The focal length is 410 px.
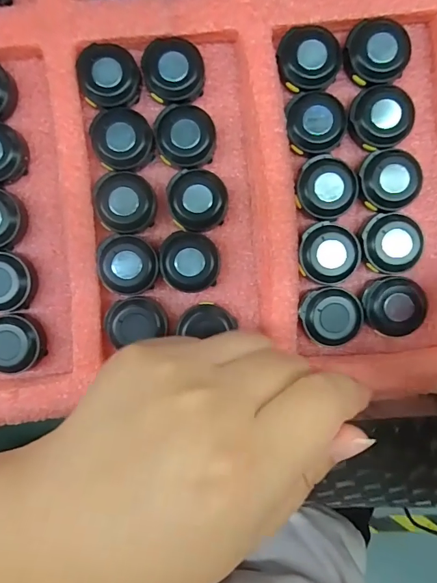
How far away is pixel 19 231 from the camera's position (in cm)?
20.6

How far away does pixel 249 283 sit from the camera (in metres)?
0.210

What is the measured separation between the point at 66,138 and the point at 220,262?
96 mm

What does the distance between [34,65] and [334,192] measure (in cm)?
16.2

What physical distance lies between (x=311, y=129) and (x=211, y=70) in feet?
0.198

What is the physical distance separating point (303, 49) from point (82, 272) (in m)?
0.150

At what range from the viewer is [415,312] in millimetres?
200

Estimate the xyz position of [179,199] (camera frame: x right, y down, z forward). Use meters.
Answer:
(-0.019, -0.045, 0.200)

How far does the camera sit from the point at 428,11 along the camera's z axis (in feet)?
0.637

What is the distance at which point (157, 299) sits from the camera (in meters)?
0.214

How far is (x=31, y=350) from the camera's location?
0.204 m

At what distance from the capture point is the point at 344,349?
21.3cm

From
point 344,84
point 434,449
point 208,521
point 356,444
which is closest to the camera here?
point 208,521

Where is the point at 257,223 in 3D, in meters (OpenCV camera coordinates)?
(0.020, -0.035, 0.208)

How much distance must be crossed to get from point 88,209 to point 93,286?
0.038 meters

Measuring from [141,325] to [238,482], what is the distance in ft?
0.339

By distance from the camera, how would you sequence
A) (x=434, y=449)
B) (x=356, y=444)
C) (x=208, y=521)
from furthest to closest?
(x=434, y=449) > (x=356, y=444) > (x=208, y=521)

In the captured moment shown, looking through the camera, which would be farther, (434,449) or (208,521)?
(434,449)

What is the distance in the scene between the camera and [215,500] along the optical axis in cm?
11.4

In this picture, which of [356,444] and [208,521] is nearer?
[208,521]

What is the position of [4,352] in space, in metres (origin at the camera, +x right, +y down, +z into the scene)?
(-0.105, 0.030, 0.202)

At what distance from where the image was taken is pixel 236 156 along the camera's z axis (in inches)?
8.22

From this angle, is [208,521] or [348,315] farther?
[348,315]
